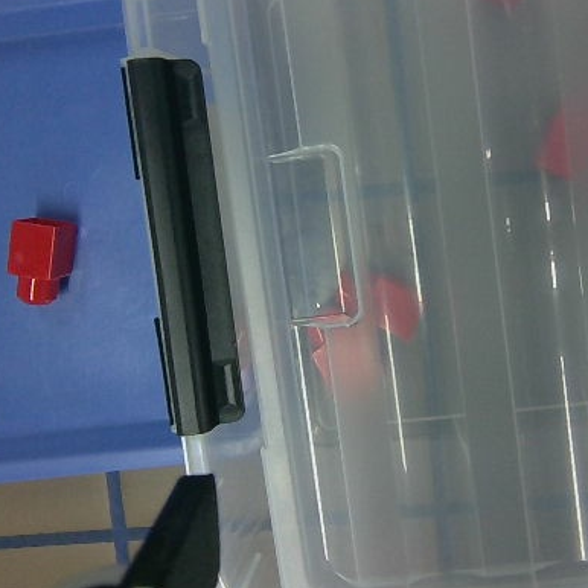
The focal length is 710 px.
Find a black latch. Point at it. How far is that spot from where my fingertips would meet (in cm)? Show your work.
Where the fingertips would meet: pixel (429, 486), depth ≈ 16.0 cm
Black latch: pixel (183, 247), depth ≈ 32.5 cm
Ahead = object depth - fingertip depth = 32.5 - 16.0 = 16.5 cm
Right of the fingertips ≈ -10.0 cm
Down from the fingertips ≈ -5.1 cm
Straight-line distance = √(ahead² + right² + down²) = √(16.5² + (-10.0)² + (-5.1)²) = 20.0 cm
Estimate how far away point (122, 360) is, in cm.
50.6
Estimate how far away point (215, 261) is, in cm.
33.3
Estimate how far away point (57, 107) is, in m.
0.493
